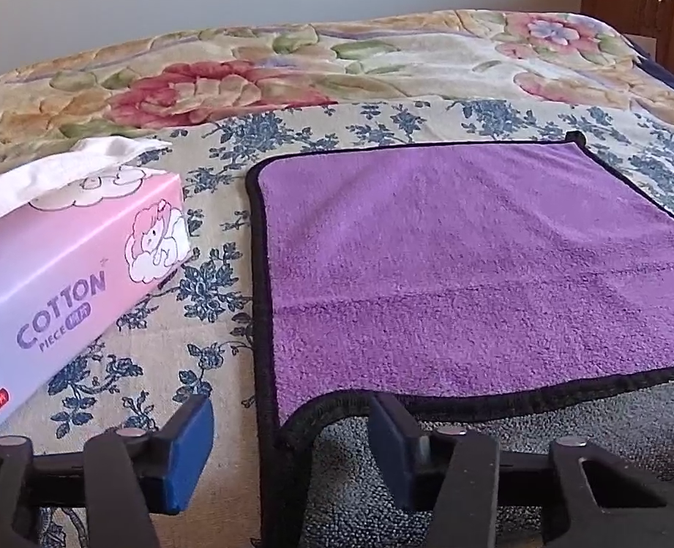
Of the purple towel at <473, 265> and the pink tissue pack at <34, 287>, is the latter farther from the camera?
No
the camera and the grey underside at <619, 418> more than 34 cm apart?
No
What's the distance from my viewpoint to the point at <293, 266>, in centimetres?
About 27.9 cm
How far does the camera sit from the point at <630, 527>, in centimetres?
About 6.4 cm
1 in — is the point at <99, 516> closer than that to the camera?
No
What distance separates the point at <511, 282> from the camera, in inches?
About 10.6 in
